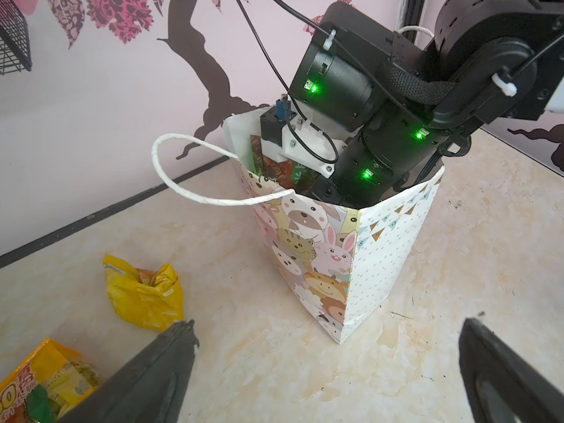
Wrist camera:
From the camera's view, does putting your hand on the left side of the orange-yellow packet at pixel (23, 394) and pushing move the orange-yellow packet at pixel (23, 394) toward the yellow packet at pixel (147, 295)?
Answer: Yes.
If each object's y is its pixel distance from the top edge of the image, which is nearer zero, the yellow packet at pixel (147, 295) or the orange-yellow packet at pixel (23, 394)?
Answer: The yellow packet.
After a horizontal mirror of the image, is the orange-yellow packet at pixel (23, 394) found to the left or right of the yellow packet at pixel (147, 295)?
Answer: Right.
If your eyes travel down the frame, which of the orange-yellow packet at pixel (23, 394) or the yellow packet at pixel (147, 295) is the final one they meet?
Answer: The orange-yellow packet.
